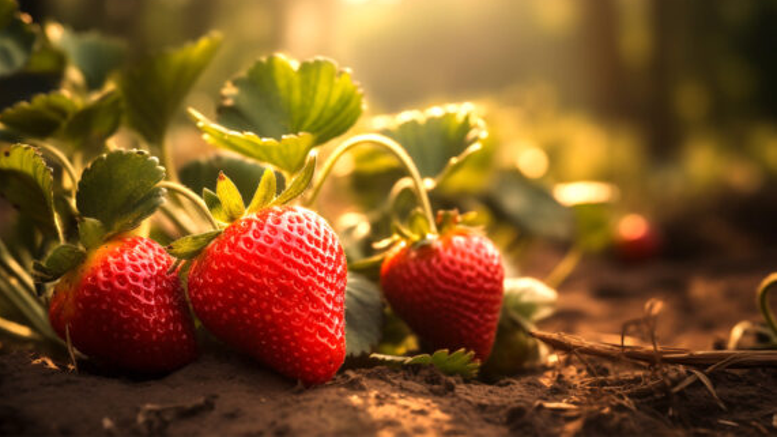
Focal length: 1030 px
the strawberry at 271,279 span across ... 3 centimetres
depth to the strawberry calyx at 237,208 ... 22 centimetres
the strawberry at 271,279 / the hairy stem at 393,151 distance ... 5 centimetres
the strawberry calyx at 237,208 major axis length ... 4 centimetres
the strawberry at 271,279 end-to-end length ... 5 centimetres
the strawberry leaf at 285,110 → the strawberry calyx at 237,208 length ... 4 centimetres
